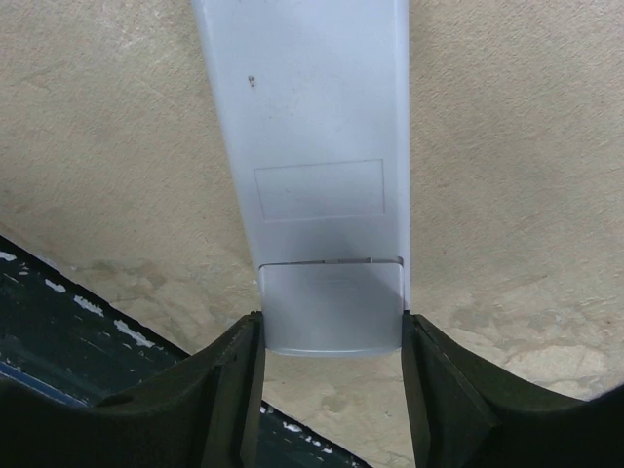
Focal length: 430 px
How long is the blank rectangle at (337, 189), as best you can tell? around 1.5 inches
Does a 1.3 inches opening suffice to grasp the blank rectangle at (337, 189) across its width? yes
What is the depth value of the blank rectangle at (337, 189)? 4.9 inches from the camera.
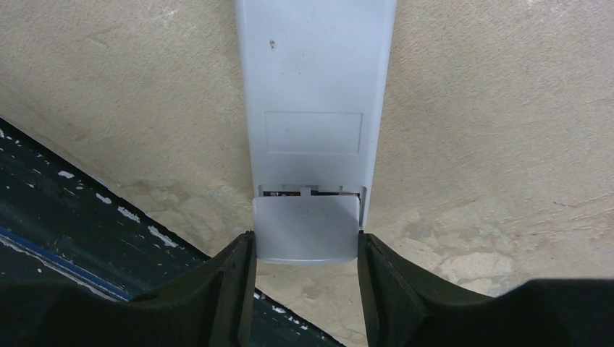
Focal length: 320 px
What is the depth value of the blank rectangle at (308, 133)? 4.8 inches from the camera.
